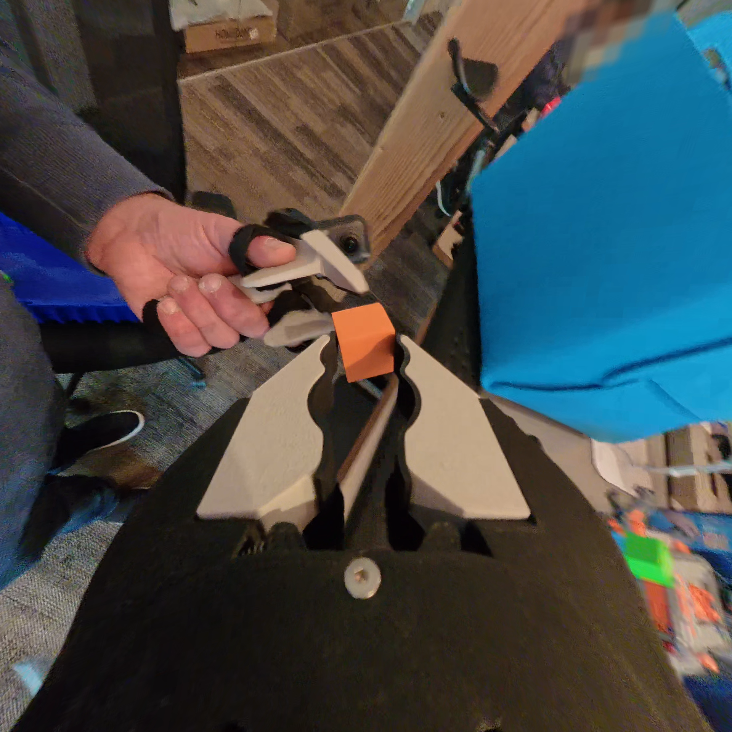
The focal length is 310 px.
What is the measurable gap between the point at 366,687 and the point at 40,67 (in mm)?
1098

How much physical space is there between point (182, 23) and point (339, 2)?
64.16 inches

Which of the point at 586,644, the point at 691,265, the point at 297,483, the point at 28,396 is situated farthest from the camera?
the point at 28,396

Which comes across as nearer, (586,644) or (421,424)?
(586,644)

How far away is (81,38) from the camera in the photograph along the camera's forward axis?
62.0cm

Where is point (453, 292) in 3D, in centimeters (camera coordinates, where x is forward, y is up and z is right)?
(43.5, 10.4, 12.4)

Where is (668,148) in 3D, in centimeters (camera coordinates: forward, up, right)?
(25.8, 18.3, 25.4)

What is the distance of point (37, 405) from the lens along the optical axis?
0.917ft

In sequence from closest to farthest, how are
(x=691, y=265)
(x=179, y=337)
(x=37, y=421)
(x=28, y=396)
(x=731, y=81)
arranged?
(x=179, y=337), (x=691, y=265), (x=28, y=396), (x=37, y=421), (x=731, y=81)

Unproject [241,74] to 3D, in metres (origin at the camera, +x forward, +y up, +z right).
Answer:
(1.899, 1.802, -0.772)

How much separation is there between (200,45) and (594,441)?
2.52 m

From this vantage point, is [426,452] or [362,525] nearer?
[426,452]

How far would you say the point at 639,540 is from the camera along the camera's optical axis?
0.875 ft

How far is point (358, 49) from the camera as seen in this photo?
2.64m

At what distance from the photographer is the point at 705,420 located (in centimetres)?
36.4

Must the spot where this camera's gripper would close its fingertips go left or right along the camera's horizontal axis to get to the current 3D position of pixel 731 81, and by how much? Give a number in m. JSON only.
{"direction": "right", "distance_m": 0.415}

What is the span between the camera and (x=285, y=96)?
2030 millimetres

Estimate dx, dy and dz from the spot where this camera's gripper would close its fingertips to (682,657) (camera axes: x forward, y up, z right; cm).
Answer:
(13.8, -29.1, 29.9)

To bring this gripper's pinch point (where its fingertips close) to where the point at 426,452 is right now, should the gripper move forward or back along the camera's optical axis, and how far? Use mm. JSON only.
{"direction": "back", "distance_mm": 77}

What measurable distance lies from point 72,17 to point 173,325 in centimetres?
88.4

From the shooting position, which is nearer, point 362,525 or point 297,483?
point 297,483

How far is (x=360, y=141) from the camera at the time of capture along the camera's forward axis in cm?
225.2

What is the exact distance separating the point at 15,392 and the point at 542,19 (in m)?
0.89

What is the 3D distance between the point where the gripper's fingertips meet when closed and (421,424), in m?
0.08

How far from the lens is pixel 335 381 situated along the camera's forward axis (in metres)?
1.53

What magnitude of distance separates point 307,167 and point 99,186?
205.3 cm

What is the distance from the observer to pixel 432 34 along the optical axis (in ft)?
11.51
